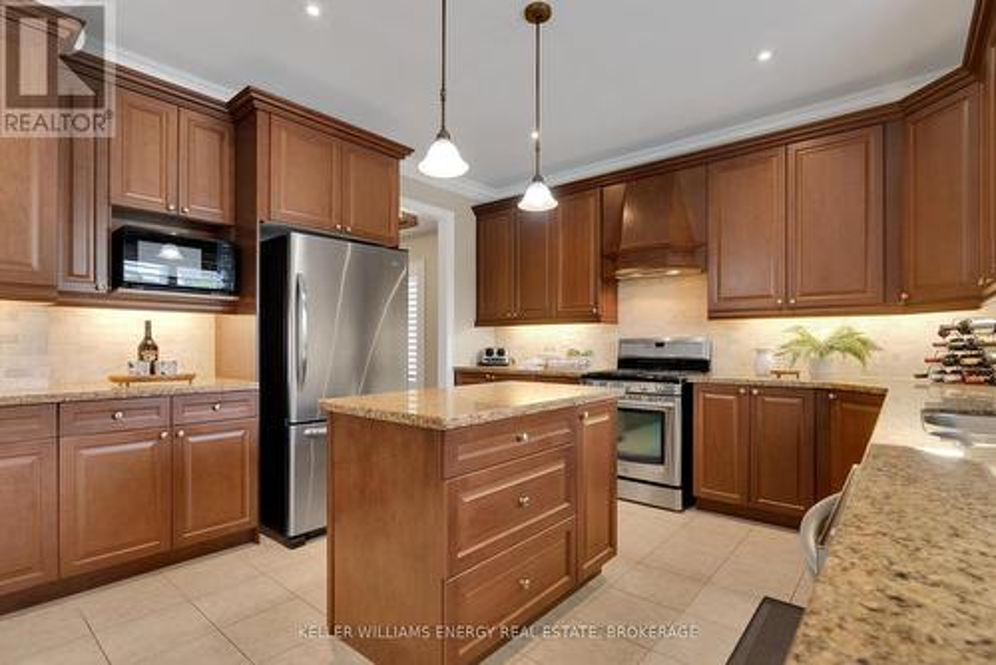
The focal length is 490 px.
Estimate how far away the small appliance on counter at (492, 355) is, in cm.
503.7
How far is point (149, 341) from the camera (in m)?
2.84
